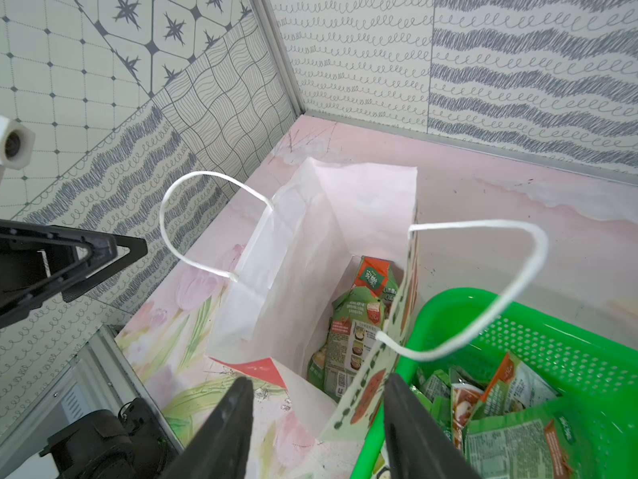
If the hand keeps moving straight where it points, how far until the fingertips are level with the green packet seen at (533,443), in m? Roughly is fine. approximately 0.09 meters
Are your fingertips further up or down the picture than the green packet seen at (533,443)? up
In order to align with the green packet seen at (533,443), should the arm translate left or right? right
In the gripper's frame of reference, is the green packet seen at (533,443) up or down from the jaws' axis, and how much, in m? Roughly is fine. down 0.20 meters
